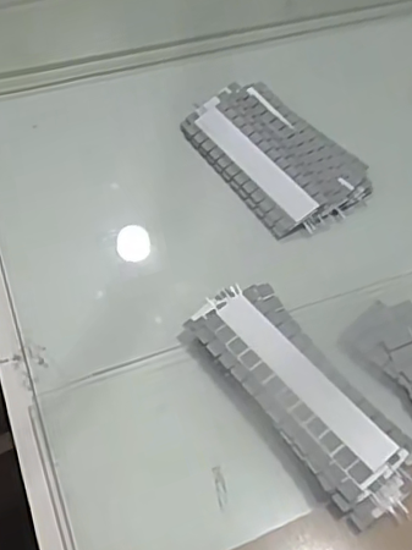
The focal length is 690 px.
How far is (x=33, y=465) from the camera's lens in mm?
391

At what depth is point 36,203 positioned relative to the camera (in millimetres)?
614

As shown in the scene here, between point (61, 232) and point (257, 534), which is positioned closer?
point (257, 534)

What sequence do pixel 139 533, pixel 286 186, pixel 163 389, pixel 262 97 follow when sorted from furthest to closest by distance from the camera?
pixel 262 97 > pixel 286 186 > pixel 163 389 > pixel 139 533

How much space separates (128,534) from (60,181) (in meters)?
0.343

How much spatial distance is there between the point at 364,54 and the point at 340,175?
0.209 metres

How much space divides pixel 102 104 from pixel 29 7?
0.140m

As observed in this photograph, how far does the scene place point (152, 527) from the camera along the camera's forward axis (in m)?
0.369

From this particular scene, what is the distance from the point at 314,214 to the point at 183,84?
19.4 centimetres

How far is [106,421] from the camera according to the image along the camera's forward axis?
0.402 m

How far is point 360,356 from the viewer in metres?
0.436

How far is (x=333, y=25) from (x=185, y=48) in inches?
5.81

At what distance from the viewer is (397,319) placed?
445 millimetres

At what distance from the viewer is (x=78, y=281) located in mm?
674

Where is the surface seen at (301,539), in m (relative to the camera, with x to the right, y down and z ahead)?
(0.048, 0.134, 0.366)

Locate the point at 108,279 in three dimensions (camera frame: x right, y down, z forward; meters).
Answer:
(-0.099, 0.004, 0.693)

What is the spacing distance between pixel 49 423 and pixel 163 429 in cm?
6.5

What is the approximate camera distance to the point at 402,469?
38.4 cm

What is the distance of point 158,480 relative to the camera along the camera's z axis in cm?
38.4

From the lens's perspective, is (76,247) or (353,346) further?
(76,247)

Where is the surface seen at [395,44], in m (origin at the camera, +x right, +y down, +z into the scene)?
(0.183, -0.223, 0.661)

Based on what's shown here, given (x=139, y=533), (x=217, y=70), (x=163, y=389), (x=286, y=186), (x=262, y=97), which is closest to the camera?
(x=139, y=533)

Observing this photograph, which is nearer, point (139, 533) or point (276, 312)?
point (139, 533)
